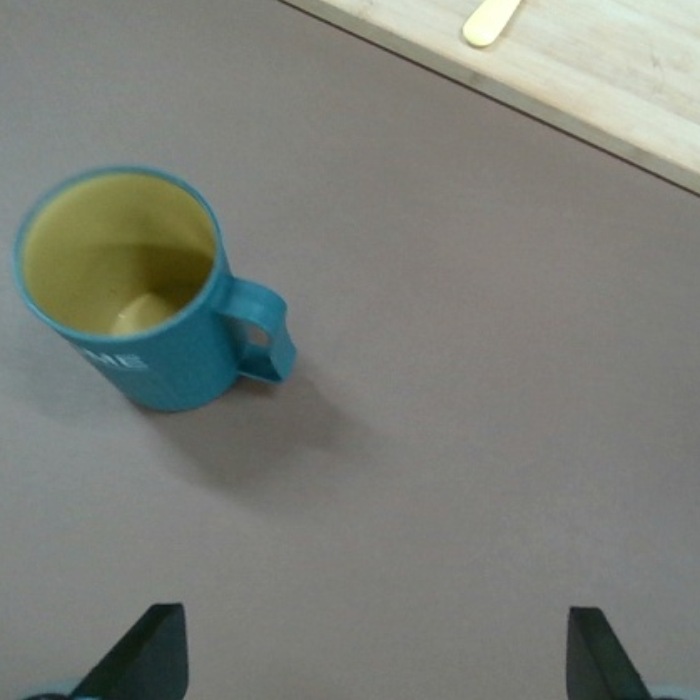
Operator: Measuring sideways from the cup, which edge of the frame, right or left, could a ruler reach only in the longest distance?
Robot: right
Operator: Does the cup fall inside the right half of the frame?
Robot: no
